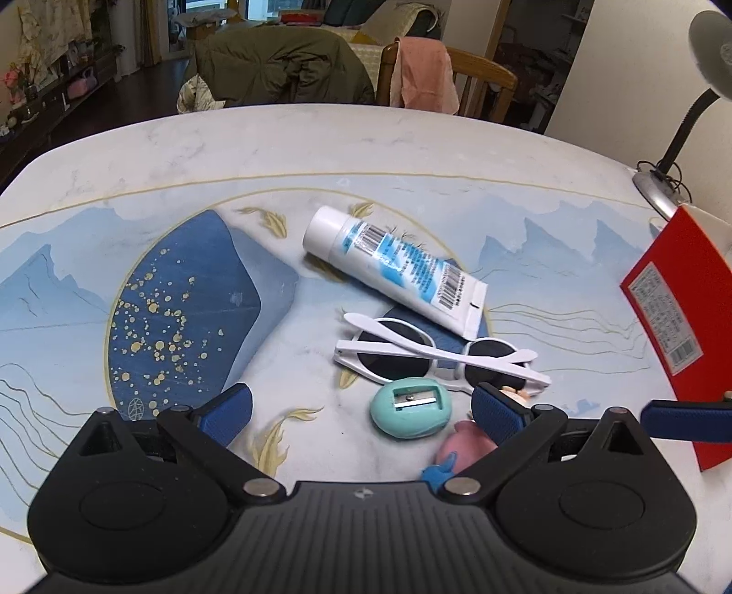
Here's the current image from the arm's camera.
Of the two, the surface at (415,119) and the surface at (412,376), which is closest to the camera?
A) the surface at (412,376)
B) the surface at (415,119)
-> A
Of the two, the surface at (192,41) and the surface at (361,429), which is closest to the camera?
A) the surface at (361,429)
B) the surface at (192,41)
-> A
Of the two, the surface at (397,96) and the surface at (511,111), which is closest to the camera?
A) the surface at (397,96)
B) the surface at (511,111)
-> A
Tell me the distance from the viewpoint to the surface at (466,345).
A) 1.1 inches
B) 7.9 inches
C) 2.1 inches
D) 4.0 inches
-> B
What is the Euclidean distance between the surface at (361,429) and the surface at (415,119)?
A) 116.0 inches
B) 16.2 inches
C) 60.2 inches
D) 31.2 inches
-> B
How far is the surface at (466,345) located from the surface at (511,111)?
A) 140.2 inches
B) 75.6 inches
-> A
